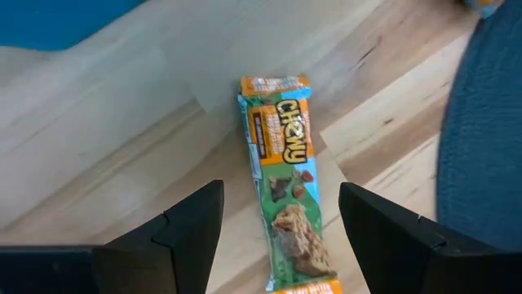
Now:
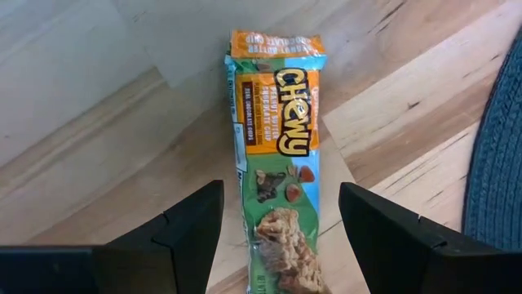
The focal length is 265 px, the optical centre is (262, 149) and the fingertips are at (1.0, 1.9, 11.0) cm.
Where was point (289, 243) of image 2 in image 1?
[300, 232]
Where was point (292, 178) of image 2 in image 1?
[296, 180]
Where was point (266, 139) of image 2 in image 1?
[274, 153]
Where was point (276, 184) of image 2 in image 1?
[284, 186]
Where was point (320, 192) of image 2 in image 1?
[320, 189]
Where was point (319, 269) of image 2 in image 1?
[326, 254]
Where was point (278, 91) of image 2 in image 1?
[279, 117]
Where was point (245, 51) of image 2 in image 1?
[252, 91]
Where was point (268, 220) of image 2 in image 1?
[282, 215]
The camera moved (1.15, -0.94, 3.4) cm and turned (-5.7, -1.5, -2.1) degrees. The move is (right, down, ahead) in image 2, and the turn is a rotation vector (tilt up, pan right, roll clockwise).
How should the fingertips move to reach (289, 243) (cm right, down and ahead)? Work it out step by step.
In image 1: (300, 232)
Lens distortion: small
With the camera's turn undone = (300, 232) rotated by (5.7, 1.5, 2.1) degrees = (304, 206)
Disparity in y = 206 - 243 = -37 px
Pixels from centre = 206 - 149 = 57 px
Depth = (focal length * move down - pixels from centre * move ahead) / disparity = (265 * (-0.94) - 57 * 3.4) / (-37) = (-249.1 - 193.8) / (-37) = -442.9 / (-37) = 12.0 cm
Right of the camera = (x - centre x) * depth / focal length = (289 - 262) * 12.0 / 265 = 1.2 cm
Down from the camera = (y - centre y) * depth / focal length = (243 - 149) * 12.0 / 265 = 4.3 cm
Offset = (right, down, depth) - fingertips = (1.2, 4.3, 12.0) - (1.0, 1.9, 11.0) = (0.2, 2.4, 1.0) cm
Between the fingers? no
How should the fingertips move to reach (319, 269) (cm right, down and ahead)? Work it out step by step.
In image 1: (326, 254)
Lens distortion: small
With the camera's turn undone = (326, 254) rotated by (5.7, 1.5, 2.1) degrees = (328, 227)
Disparity in y = 227 - 269 = -42 px
Pixels from centre = 227 - 149 = 78 px
Depth = (focal length * move down - pixels from centre * move ahead) / disparity = (265 * (-0.94) - 78 * 3.4) / (-42) = (-249.1 - 265.2) / (-42) = -514.3 / (-42) = 12.2 cm
Right of the camera = (x - centre x) * depth / focal length = (319 - 262) * 12.2 / 265 = 2.6 cm
Down from the camera = (y - centre y) * depth / focal length = (269 - 149) * 12.2 / 265 = 5.5 cm
Offset = (right, down, depth) - fingertips = (2.6, 5.5, 12.2) - (1.0, 1.9, 11.0) = (1.6, 3.6, 1.2) cm
Between the fingers? no
